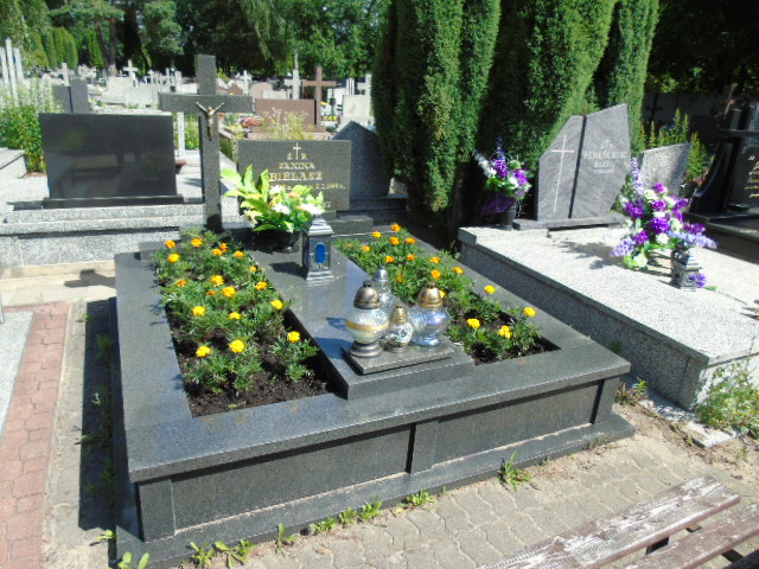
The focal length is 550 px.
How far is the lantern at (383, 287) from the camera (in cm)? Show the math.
Edge pixels: (381, 264), (389, 317)
Actual size ≈ 22.7 cm
Apparent size = √((389 − 381)² + (317 − 264)²) = 54 px
Depth = focal length × actual size ÷ apparent size = 550 × 22.7 ÷ 54 = 231.2 cm
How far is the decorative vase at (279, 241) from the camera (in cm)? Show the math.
Edge pixels: (251, 240), (301, 240)
Actual size ≈ 31.6 cm
Apparent size = 301 − 251 = 50 px
Depth = focal length × actual size ÷ apparent size = 550 × 31.6 ÷ 50 = 347.6 cm
